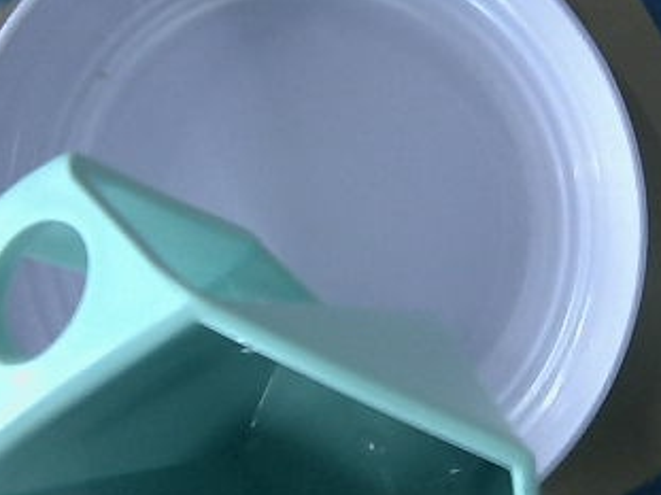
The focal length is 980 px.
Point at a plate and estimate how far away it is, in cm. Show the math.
Pixel: (311, 54)
Edge pixels: (0, 33), (645, 235)
Apparent span = sqrt((645 - 0)**2 + (235 - 33)**2) = 676 px
Actual span ~ 19.7 cm
Distance = focal length * actual span / apparent span = 980 * 19.7 / 676 = 28.6 cm
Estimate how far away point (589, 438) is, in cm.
31.2
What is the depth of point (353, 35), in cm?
29.6
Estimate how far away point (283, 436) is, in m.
0.234
